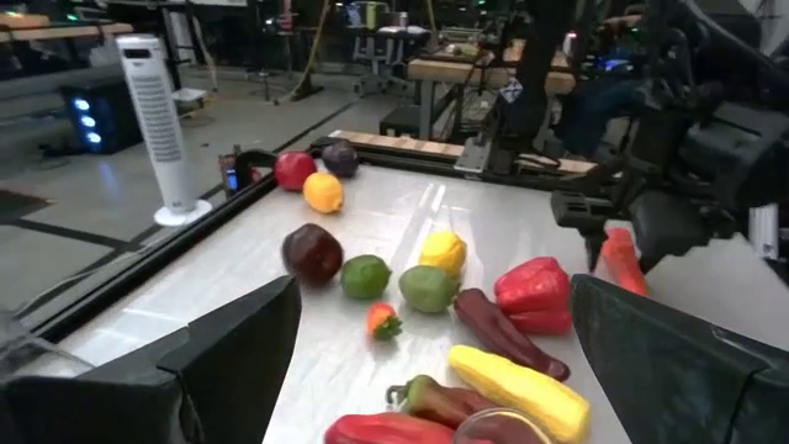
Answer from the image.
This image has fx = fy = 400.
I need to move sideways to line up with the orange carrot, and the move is two hundred forty-five millimetres to the right.
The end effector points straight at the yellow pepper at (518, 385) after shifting eighty-three millimetres to the right and one hundred sixty-nine millimetres down.
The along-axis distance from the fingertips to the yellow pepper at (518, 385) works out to one hundred fifty-four millimetres.
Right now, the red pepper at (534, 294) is two hundred ninety-seven millimetres from the gripper tips.
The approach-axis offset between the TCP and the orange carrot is three hundred twenty-two millimetres.
